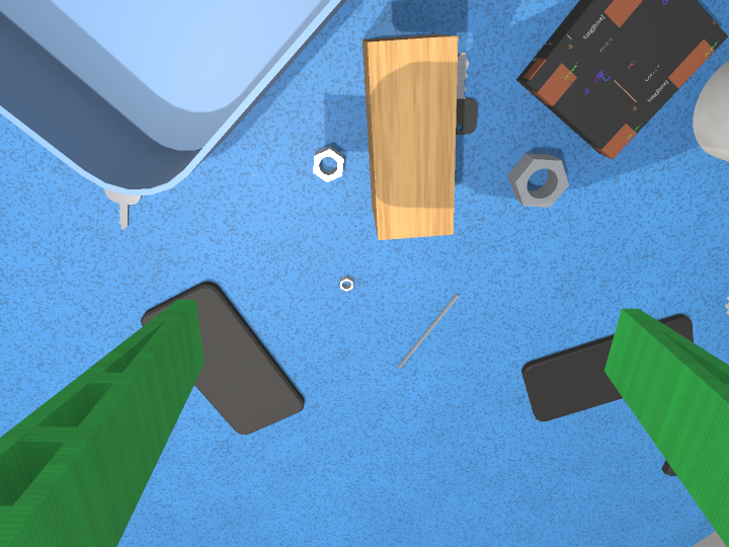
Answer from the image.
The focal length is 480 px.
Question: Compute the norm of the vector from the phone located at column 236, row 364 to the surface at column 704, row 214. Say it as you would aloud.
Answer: three hundred seventy-five millimetres

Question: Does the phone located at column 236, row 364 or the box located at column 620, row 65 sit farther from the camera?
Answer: the phone

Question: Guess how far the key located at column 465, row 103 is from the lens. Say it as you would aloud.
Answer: three hundred ten millimetres

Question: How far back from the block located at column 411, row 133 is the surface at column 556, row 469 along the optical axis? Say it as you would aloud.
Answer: two hundred fourteen millimetres

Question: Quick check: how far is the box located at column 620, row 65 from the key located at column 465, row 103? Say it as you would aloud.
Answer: ninety-two millimetres

